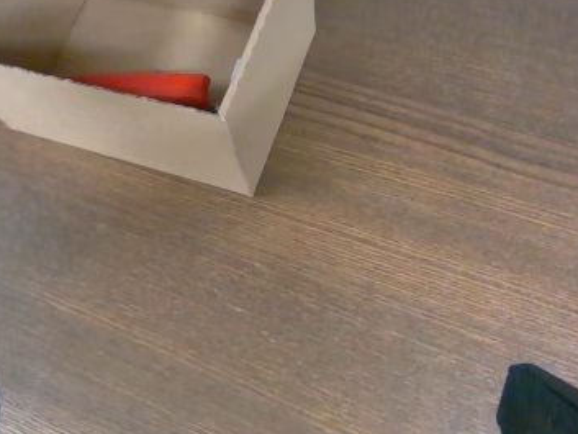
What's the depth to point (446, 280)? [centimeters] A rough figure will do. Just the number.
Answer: 31
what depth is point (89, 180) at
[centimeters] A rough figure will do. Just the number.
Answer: 35
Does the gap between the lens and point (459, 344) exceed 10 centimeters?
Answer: yep
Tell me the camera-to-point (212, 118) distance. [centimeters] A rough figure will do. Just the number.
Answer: 25
